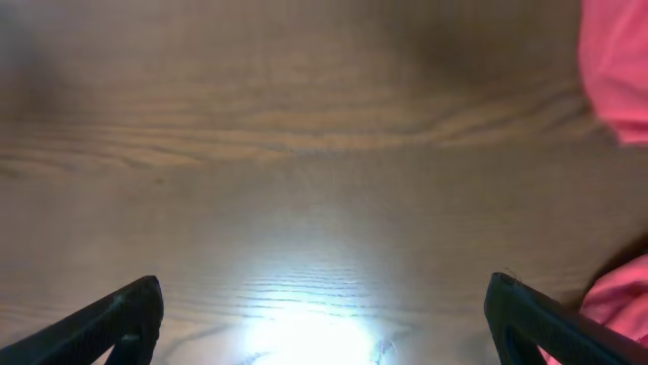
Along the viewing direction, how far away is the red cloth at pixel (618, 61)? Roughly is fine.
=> 302 millimetres.
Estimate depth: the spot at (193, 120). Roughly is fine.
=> 373 millimetres.
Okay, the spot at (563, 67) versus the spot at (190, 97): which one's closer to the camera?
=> The spot at (563, 67).
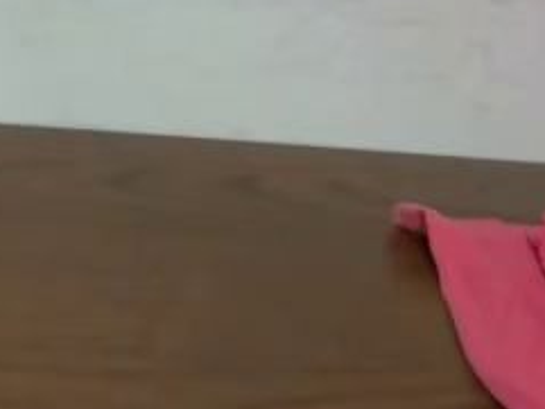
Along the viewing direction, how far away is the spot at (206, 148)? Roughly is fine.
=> 608 millimetres.
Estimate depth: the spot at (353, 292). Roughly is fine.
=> 459 millimetres.
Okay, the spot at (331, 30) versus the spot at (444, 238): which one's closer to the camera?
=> The spot at (444, 238).
